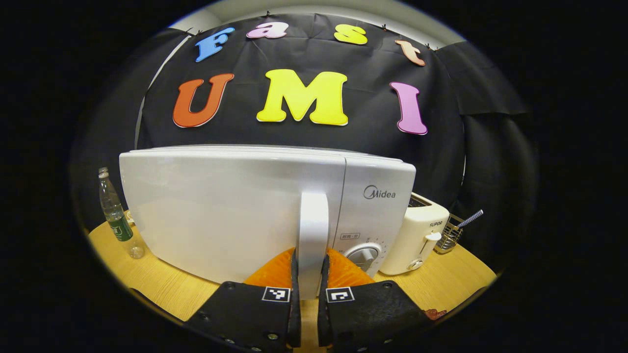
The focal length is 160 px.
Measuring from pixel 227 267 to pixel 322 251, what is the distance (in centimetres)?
12.7

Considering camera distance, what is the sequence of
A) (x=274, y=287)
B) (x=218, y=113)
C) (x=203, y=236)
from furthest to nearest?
1. (x=218, y=113)
2. (x=203, y=236)
3. (x=274, y=287)

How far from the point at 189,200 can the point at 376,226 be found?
179mm

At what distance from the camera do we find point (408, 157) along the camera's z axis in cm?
54.5

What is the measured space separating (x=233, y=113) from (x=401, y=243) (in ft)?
2.121

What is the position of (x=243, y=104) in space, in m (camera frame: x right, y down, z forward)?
(-0.258, -0.314, 0.485)

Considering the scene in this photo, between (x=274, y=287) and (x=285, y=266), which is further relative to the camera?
(x=285, y=266)

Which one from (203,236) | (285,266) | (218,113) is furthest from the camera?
(218,113)

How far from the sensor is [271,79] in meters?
0.482

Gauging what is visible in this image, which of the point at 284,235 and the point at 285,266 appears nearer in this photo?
the point at 285,266

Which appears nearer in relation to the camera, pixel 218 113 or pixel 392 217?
pixel 392 217

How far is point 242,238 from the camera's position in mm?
126

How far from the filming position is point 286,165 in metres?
0.113

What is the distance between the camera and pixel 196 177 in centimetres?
10.8

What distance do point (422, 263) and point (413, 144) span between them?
52.3cm

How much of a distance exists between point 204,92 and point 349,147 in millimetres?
653

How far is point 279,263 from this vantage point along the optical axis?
0.102m

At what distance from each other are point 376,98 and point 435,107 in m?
0.338

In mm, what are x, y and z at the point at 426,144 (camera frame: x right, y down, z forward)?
(492, -164, 534)

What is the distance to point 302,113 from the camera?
1.685 feet

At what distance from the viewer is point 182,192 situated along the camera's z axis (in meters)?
0.110

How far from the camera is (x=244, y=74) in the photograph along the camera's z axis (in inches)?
18.22

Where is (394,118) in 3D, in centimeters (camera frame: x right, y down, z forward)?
(32.7, -27.0, 52.0)
